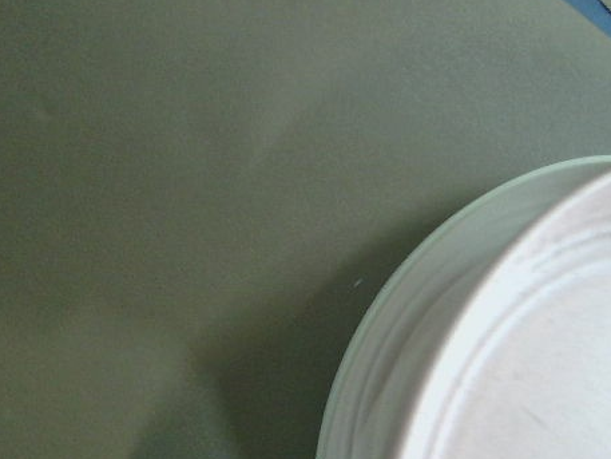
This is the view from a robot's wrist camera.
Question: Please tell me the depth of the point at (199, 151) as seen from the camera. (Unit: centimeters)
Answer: Approx. 19.9 centimeters.

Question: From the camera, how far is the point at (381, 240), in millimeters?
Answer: Approx. 215 millimeters.

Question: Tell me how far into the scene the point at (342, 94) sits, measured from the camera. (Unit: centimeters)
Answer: Approx. 21.1 centimeters.

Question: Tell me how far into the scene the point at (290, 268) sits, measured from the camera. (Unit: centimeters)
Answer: Approx. 20.7 centimeters.

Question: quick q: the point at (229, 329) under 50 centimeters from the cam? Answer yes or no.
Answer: Yes.

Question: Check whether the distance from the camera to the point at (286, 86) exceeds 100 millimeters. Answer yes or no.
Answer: Yes.

